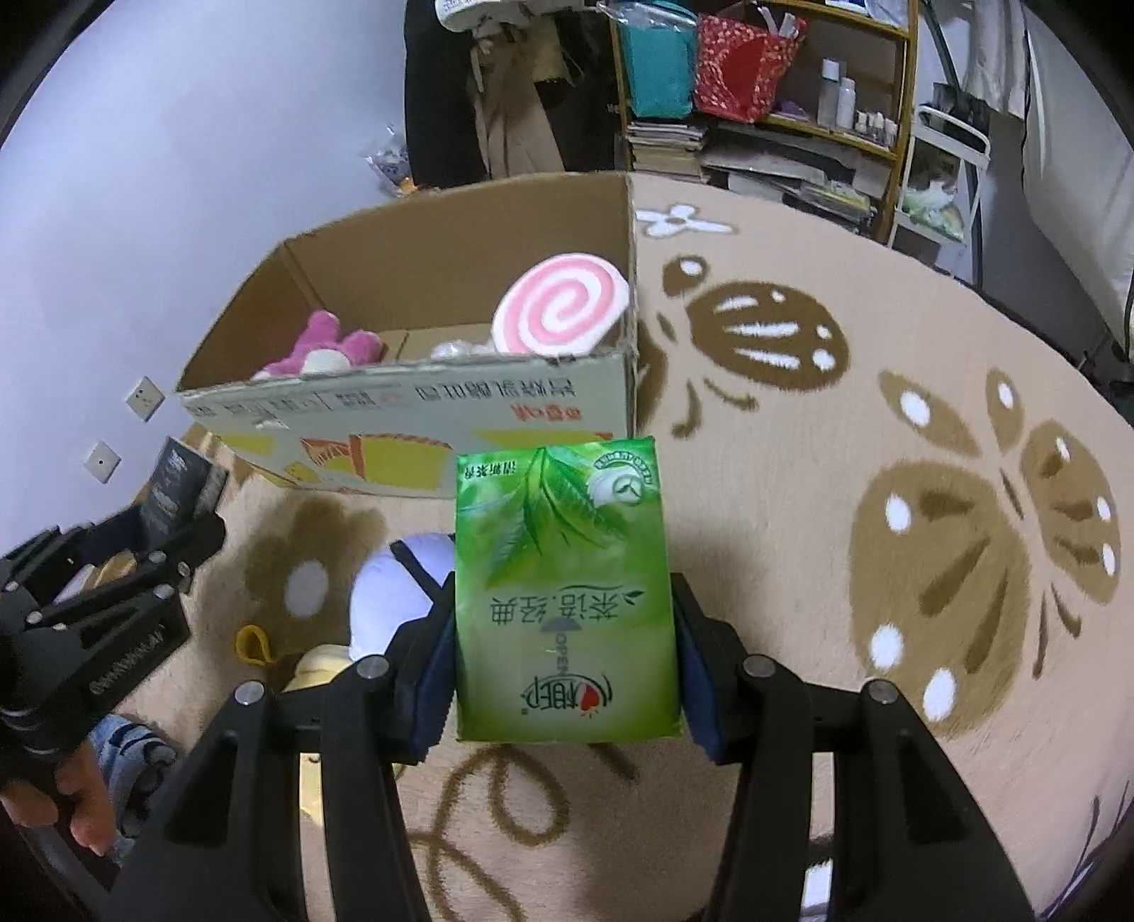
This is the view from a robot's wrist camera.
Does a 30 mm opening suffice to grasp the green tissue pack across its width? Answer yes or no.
No.
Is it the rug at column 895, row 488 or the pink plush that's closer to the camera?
The rug is closest.
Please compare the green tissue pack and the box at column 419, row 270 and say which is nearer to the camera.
the green tissue pack
